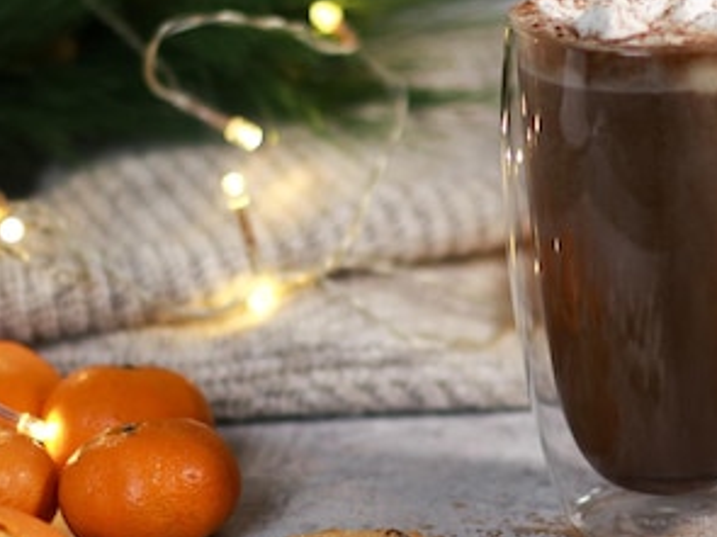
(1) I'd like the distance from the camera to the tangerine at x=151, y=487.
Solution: 75.1 centimeters
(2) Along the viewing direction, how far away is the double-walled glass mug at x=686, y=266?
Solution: 73.3 centimeters
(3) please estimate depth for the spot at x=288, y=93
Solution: 95.4 centimeters
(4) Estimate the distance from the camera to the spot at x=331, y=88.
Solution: 98.2 centimeters
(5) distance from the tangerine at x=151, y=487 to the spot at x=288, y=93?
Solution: 23.2 centimeters
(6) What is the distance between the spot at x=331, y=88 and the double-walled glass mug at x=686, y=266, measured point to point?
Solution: 28.1 centimeters
